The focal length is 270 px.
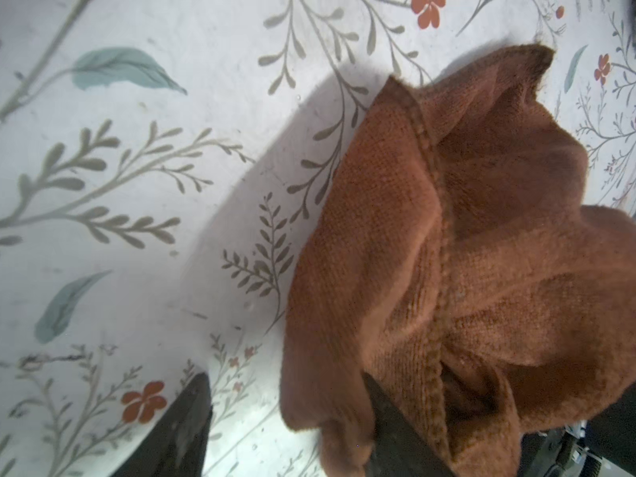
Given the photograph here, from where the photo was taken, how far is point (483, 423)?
0.115 metres

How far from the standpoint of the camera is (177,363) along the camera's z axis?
0.087 meters

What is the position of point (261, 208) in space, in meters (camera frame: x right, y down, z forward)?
(-0.021, -0.010, 0.093)

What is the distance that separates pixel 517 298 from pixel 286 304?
0.092 m

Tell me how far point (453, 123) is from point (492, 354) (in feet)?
0.317

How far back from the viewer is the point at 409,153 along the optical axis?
0.098 meters

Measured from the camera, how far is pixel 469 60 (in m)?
0.131

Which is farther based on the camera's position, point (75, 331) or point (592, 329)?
point (592, 329)

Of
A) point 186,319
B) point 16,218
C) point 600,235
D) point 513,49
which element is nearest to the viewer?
point 16,218

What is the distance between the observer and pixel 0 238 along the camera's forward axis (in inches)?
2.34

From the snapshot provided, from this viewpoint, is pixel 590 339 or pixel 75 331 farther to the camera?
pixel 590 339

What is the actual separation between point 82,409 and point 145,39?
10.3 centimetres

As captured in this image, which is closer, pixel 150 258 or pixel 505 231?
pixel 150 258

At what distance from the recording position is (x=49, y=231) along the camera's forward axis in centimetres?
6.4

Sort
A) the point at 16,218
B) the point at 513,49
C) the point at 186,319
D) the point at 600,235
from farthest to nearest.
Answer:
the point at 513,49 → the point at 600,235 → the point at 186,319 → the point at 16,218

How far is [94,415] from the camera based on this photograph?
0.077 m

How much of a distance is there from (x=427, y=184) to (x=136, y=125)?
9.2 cm

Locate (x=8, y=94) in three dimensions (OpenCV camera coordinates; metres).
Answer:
(-0.073, -0.032, 0.056)

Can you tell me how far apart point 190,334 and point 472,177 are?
0.417ft

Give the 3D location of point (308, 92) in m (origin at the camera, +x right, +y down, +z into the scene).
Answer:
(-0.004, -0.048, 0.093)

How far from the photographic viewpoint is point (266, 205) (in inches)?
3.68

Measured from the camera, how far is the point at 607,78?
21.4cm

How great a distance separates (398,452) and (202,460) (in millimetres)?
64
